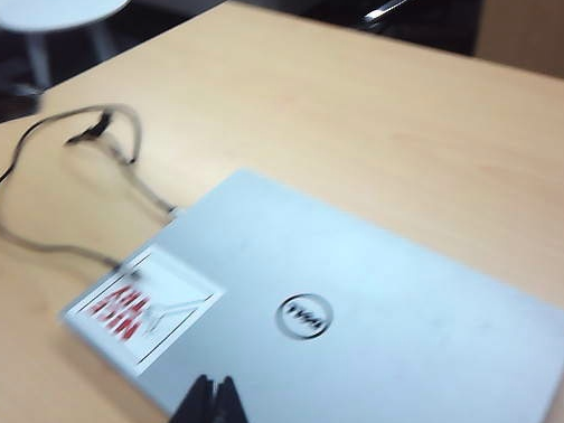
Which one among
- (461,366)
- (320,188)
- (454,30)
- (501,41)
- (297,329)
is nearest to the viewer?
(461,366)

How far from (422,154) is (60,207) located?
15.26 inches

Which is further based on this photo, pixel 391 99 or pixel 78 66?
pixel 78 66

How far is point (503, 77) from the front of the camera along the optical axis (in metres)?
0.662

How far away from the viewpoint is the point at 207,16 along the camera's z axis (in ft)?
2.914

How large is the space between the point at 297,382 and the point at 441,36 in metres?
2.210

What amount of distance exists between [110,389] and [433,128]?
43.4 centimetres

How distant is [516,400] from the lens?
33.0 cm

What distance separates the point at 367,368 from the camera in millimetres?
351

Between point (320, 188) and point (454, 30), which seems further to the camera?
point (454, 30)

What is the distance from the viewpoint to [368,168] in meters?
0.543

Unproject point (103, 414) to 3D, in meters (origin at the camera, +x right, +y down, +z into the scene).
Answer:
(-0.125, 0.143, 0.358)

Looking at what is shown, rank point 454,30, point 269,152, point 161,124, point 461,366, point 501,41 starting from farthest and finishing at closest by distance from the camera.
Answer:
point 454,30 > point 501,41 > point 161,124 > point 269,152 > point 461,366

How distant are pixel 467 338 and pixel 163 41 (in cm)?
66.5

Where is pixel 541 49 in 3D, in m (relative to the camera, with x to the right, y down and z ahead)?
(0.895, -0.560, 1.788)

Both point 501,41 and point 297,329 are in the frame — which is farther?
point 501,41

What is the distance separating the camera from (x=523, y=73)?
0.666 m

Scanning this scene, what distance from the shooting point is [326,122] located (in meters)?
0.613

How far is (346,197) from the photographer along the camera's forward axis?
0.510 metres

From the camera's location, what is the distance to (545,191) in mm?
499

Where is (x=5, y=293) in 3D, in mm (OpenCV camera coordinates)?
(-244, 73, 445)

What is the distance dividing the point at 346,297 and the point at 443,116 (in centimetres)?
30.8

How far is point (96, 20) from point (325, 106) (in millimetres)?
1553
